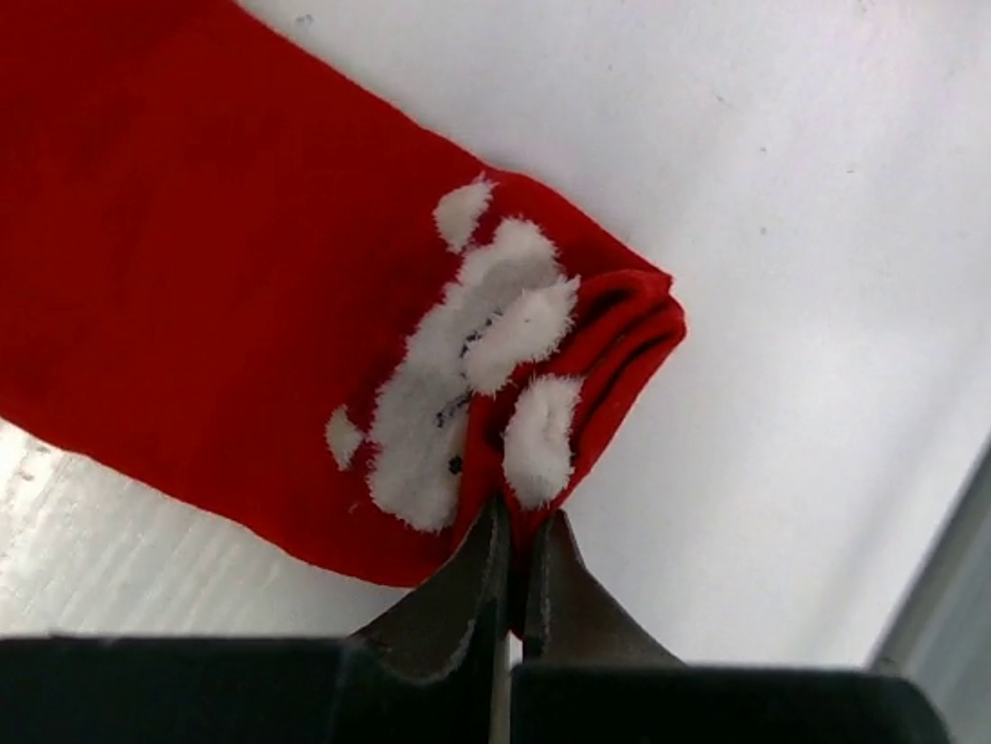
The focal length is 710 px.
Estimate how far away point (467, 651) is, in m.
0.074
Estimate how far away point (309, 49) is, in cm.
12.8
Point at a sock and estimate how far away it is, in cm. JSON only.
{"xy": [271, 301], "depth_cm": 12.9}
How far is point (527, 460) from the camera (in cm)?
13.5
